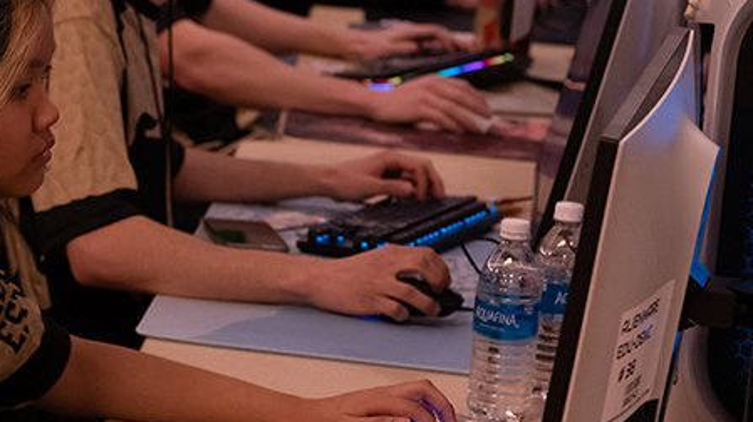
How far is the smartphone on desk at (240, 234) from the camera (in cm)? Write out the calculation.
Endpoints: (202, 231), (284, 240)
Actual size ≈ 9.8 cm
Apparent size = √((284 - 202)² + (240 - 231)²) = 82 px
Focal length ≈ 3830 px
Depth = focal length · actual size / apparent size = 3830 · 9.8 / 82 = 457.7 cm
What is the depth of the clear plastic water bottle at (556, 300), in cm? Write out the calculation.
Endpoints: (570, 201), (534, 396)
Actual size ≈ 18.8 cm
Apparent size = √((570 - 534)² + (396 - 201)²) = 198 px
Depth = focal length · actual size / apparent size = 3830 · 18.8 / 198 = 363.7 cm
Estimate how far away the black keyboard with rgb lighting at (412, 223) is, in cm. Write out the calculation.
Endpoints: (304, 233), (499, 222)
Actual size ≈ 23.6 cm
Apparent size = √((499 - 304)² + (233 - 222)²) = 195 px
Depth = focal length · actual size / apparent size = 3830 · 23.6 / 195 = 463.5 cm
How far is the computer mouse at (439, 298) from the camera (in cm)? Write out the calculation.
Endpoints: (400, 272), (448, 317)
Actual size ≈ 7.1 cm
Apparent size = √((448 - 400)² + (317 - 272)²) = 66 px
Depth = focal length · actual size / apparent size = 3830 · 7.1 / 66 = 412.0 cm
